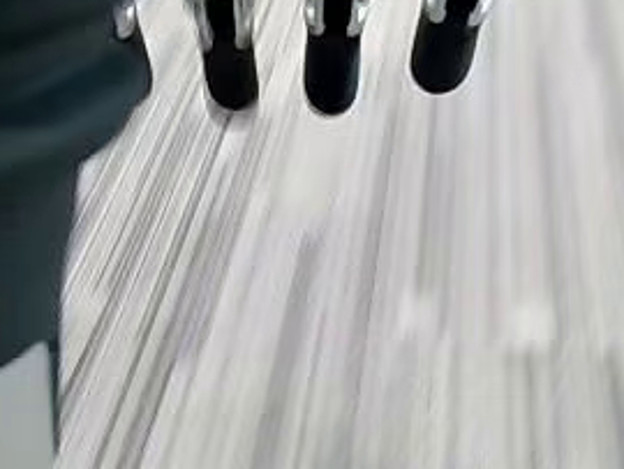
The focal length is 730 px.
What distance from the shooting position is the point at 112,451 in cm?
60.6

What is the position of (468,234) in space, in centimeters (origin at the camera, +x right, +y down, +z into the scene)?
(15.3, 0.0, 72.5)

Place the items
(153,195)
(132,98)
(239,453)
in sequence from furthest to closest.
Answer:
(153,195)
(239,453)
(132,98)

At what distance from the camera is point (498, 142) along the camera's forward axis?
80.6cm

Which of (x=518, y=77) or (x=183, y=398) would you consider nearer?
(x=183, y=398)

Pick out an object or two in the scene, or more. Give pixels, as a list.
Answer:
- striped floor [608, 368]

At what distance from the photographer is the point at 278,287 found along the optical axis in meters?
0.71

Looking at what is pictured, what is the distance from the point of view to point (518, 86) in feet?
2.82

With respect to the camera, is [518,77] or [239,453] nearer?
[239,453]

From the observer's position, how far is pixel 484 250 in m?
0.71

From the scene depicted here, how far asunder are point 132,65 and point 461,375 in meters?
0.60

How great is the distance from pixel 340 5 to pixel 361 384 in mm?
485

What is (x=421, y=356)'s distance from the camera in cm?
63.8

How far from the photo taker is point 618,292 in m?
0.66

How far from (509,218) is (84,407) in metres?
0.44

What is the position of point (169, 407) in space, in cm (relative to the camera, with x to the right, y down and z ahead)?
(-12.6, 15.3, 62.9)

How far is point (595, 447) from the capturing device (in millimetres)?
570

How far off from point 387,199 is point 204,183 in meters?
0.21
